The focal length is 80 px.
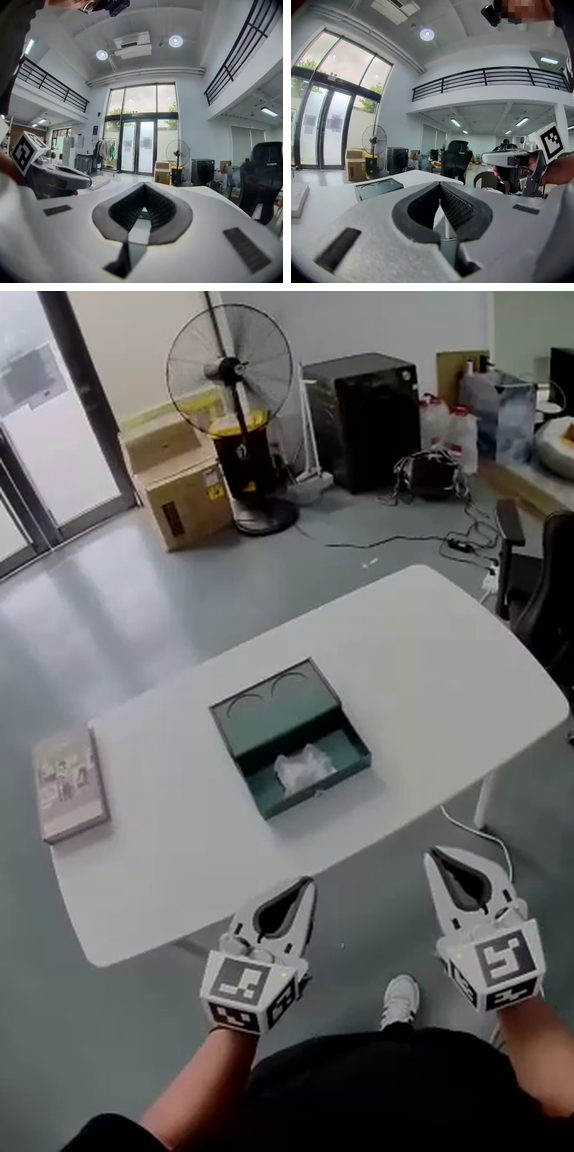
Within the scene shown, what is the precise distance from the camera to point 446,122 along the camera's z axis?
562.1 centimetres

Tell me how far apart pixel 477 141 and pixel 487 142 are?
751mm

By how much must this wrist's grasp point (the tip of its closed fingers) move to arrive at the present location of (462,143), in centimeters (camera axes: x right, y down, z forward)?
(39.7, -2.5, 98.8)

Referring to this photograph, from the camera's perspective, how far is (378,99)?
2.790 m

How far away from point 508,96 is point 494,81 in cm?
79.0

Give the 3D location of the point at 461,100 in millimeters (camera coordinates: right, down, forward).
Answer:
(886, -1242, 2285)

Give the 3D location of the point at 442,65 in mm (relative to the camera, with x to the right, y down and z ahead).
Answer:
(419, -3565, 3062)

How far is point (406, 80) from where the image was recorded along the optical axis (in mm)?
3442

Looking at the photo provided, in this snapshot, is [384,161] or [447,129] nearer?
[384,161]

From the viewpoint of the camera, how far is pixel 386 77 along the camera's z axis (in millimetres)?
2877

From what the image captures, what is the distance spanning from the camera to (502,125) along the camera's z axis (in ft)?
13.103

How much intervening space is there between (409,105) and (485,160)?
4121 millimetres

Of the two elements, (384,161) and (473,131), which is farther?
(473,131)

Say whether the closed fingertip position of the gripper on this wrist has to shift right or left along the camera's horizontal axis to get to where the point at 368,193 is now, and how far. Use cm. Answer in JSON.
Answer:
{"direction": "left", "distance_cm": 32.8}

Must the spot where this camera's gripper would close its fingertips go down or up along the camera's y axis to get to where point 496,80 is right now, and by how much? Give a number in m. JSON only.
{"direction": "up", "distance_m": 1.972}

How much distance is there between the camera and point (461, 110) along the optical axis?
11.052ft

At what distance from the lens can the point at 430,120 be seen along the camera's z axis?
5.267 meters

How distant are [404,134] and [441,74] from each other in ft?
10.373

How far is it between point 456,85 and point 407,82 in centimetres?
243.9

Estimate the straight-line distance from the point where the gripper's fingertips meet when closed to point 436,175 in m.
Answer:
0.831

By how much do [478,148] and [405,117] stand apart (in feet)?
16.276

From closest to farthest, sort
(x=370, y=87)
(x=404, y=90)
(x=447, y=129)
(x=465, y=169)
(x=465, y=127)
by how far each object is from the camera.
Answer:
(x=465, y=169) → (x=370, y=87) → (x=404, y=90) → (x=465, y=127) → (x=447, y=129)

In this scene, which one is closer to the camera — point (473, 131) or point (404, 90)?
point (404, 90)

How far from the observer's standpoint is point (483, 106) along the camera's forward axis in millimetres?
2682

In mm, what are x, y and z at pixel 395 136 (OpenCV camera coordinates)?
(-1559, -216, 3348)

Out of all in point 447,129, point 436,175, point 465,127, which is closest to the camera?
point 436,175

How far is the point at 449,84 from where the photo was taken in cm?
277.5
